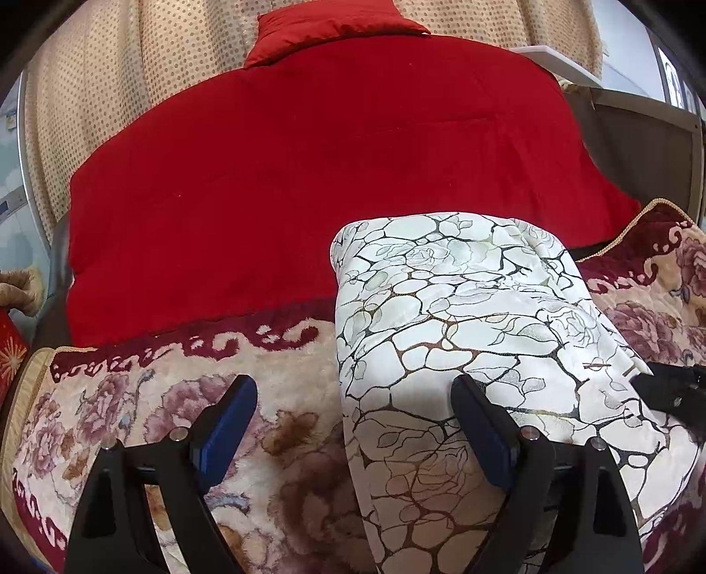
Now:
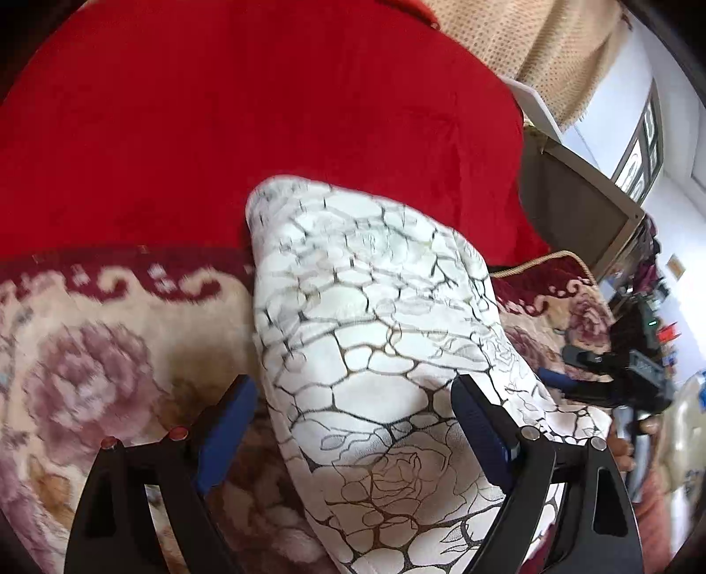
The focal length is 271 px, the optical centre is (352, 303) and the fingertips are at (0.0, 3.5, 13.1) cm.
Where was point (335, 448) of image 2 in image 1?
[390, 445]
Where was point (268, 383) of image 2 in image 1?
[342, 394]
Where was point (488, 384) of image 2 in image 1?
[555, 367]
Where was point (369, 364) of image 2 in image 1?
[426, 361]
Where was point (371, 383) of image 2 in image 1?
[426, 380]
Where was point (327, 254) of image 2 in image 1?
[387, 275]
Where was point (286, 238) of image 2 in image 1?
[354, 271]
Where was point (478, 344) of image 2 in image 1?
[545, 322]
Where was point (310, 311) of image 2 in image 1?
[374, 326]
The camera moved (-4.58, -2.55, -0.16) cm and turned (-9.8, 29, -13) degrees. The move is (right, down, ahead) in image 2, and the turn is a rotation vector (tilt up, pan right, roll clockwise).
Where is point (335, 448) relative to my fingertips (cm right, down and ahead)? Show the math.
Same point in image 1: (390, 445)
Lens distortion: noticeable, but triangulation still works here
Corrected for the turn = (390, 445) rotated by (9.8, -29, 13) degrees = (222, 388)
Disparity in x = 222 - 335 = -113 px
Pixels from centre = 222 - 352 = -130 px
Depth = (focal length × move right - pixels from centre × move ahead) / disparity = (271 × (-4.58) - (-130) × (-0.16)) / (-113) = (-1241.18 - 20.8) / (-113) = -1261.98 / (-113) = 11.2 cm
Right of the camera ≈ -0.8 cm
Down from the camera ≈ 6.7 cm
From the fingertips = (right, down, depth) - fingertips = (-0.8, 6.7, 11.2) - (0.0, 3.5, 13.1) = (-0.8, 3.2, -1.9) cm
Between the fingers? no
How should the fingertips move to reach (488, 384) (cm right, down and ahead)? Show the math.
Same point in image 1: (555, 367)
Lens distortion: too large to triangulate
Depth ≈ 13.5 cm
Right of the camera ≈ 7.7 cm
Down from the camera ≈ 4.6 cm
From the fingertips = (right, down, depth) - fingertips = (7.7, 4.6, 13.5) - (0.0, 3.5, 13.1) = (7.7, 1.1, 0.4) cm
Between the fingers? no
